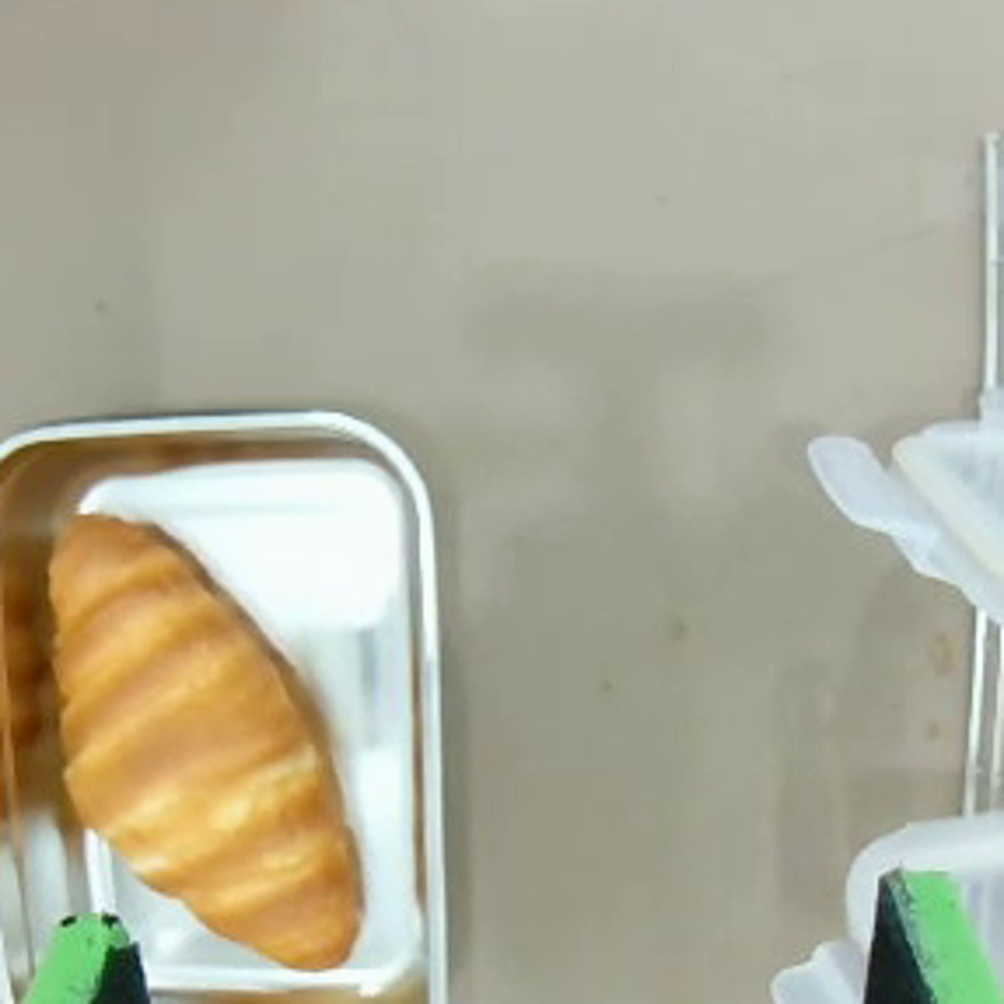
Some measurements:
Could you tell me how long the golden croissant roll at column 201, row 778 is in the real world?
A. 0.130 m B. 0.039 m C. 0.071 m
=> A. 0.130 m
How wide is the golden croissant roll at column 201, row 778, so I know how far to open the claw?
A. 0.163 m B. 0.250 m C. 0.106 m D. 0.069 m
=> D. 0.069 m
How far from the camera would you say the golden croissant roll at column 201, row 778 is?
A. 0.329 m B. 1.373 m C. 0.161 m D. 0.672 m
=> A. 0.329 m
